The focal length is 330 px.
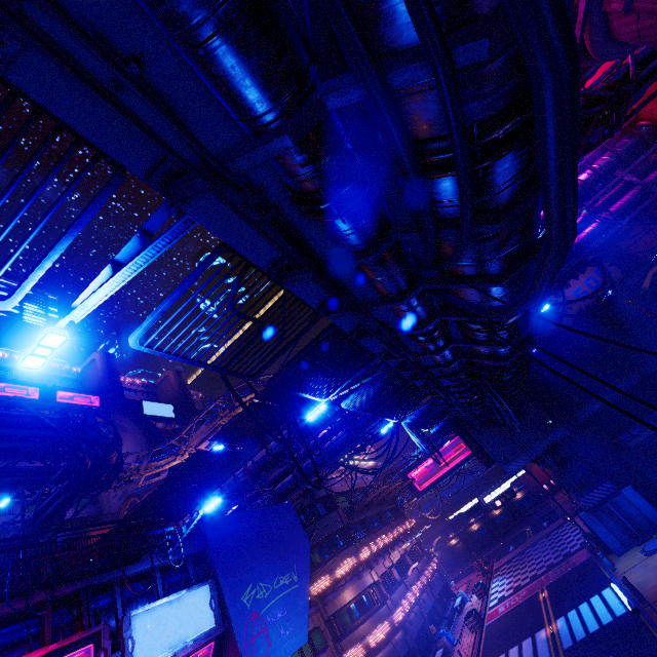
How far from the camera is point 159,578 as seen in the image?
1211 centimetres

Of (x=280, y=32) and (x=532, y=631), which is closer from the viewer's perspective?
(x=280, y=32)

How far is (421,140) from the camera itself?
3020 mm

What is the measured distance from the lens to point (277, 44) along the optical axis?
2344mm

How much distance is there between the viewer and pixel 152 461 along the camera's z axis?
30.0 m

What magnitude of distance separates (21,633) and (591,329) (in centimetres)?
3703

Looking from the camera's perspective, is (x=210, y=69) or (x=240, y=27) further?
(x=210, y=69)

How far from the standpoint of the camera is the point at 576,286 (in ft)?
101

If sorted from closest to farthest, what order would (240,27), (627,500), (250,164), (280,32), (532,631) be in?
1. (240,27)
2. (280,32)
3. (250,164)
4. (532,631)
5. (627,500)

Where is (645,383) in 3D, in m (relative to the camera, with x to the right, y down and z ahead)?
(25.40, 4.40, 26.34)

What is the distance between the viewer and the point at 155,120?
10.1 feet

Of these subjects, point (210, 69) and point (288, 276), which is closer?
point (210, 69)

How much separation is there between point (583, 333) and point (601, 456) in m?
31.5

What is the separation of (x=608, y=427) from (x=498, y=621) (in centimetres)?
1796

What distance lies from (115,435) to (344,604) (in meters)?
21.5

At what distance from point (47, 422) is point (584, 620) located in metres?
32.1

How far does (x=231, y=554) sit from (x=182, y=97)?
17.4 m

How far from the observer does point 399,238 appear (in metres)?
4.27

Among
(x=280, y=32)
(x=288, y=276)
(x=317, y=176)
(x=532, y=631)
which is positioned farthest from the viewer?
(x=532, y=631)

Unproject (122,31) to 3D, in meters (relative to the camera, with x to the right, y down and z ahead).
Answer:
(-1.61, -2.33, 2.58)

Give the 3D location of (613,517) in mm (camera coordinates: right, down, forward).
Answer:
(20108, 13369, 23188)

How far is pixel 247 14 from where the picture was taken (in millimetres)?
2143

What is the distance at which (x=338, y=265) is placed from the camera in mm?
4492
